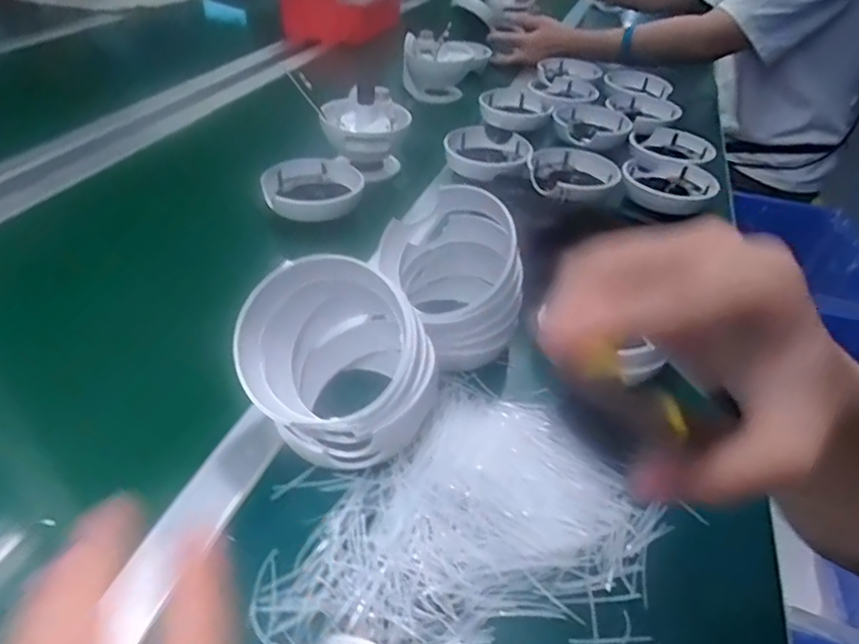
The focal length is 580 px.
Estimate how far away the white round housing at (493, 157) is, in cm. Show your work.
Edge pixels: (443, 142), (527, 164)
True size: about 12.2 cm
Size in pixels = sqrt((527 - 443)^2 + (164 - 142)^2) = 87 px
Depth = focal length * true size / size in pixels = 580 * 12.2 / 87 = 81.3 cm
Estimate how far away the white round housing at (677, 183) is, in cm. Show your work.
Edge pixels: (621, 173), (720, 189)
True size: about 13.4 cm
Size in pixels = sqrt((720 - 621)^2 + (189 - 173)^2) = 100 px
Depth = focal length * true size / size in pixels = 580 * 13.4 / 100 = 77.7 cm
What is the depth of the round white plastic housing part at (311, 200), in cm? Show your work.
Edge pixels: (260, 184), (365, 184)
True size: about 12.8 cm
Size in pixels = 365 - 260 = 105 px
Depth = focal length * true size / size in pixels = 580 * 12.8 / 105 = 70.7 cm
